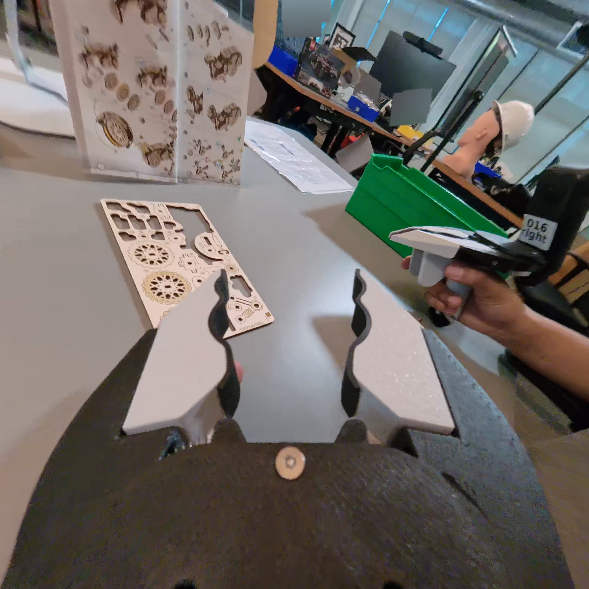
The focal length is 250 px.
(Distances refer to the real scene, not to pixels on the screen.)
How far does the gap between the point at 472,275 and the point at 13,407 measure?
35.5cm

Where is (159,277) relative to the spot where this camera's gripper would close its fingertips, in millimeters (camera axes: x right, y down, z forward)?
(-106, 1, 42)

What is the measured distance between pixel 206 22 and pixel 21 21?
3526mm

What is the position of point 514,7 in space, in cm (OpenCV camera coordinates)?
(378.2, -492.5, 424.0)

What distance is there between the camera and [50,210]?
0.630 feet

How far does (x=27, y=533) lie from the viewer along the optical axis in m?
0.045

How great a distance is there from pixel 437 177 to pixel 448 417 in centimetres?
197.0

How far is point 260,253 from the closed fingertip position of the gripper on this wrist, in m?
0.132

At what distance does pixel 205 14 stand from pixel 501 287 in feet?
1.349

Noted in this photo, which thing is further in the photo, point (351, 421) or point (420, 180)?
point (420, 180)

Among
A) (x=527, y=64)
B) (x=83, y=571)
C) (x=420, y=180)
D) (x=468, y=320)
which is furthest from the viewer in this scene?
(x=527, y=64)

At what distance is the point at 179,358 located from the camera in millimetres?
78

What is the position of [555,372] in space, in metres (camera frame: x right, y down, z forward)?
(0.319, 0.095, 0.302)

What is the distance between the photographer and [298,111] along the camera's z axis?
2.622 m

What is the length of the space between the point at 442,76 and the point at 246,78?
6425 mm

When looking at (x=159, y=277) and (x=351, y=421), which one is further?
(x=159, y=277)

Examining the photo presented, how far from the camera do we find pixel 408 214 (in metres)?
0.416

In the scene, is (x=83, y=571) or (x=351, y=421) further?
(x=351, y=421)

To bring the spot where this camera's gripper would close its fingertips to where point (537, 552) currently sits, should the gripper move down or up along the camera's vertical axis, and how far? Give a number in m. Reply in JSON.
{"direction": "down", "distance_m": 0.059}

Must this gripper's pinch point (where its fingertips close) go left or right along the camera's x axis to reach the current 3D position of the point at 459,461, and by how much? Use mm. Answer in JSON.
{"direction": "right", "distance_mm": 36}

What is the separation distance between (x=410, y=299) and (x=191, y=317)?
13.27 inches

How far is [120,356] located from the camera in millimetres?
148

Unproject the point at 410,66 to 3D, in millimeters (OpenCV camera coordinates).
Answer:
(2270, -4459, 4831)

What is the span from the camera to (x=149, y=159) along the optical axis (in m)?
0.259

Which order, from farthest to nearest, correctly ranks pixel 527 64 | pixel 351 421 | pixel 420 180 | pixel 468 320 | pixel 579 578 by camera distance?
pixel 527 64, pixel 420 180, pixel 468 320, pixel 579 578, pixel 351 421

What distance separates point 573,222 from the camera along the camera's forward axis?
242mm

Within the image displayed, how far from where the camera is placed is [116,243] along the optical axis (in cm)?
19.9
